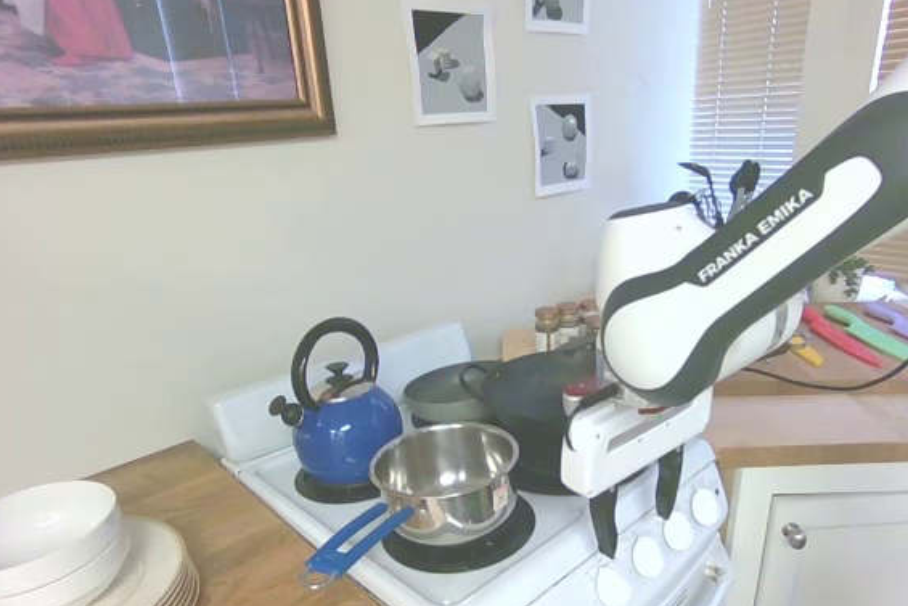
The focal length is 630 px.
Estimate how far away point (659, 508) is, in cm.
71.2
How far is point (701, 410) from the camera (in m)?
0.676
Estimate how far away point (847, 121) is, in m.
0.351
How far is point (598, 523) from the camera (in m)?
0.659
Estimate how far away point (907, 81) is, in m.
0.334
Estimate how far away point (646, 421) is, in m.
0.624
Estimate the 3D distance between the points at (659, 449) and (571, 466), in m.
0.112
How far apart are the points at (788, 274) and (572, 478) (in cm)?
28.4
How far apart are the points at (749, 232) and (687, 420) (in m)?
0.312
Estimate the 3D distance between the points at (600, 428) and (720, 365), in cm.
15.4
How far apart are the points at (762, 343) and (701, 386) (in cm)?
7.5
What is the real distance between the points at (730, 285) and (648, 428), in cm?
24.7
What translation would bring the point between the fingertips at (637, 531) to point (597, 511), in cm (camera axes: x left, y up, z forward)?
5.3, 3.0, -4.3
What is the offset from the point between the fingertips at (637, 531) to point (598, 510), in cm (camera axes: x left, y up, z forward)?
5.2, 3.3, -4.7
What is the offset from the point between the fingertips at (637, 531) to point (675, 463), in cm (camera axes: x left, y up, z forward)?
-4.0, 7.5, -0.9
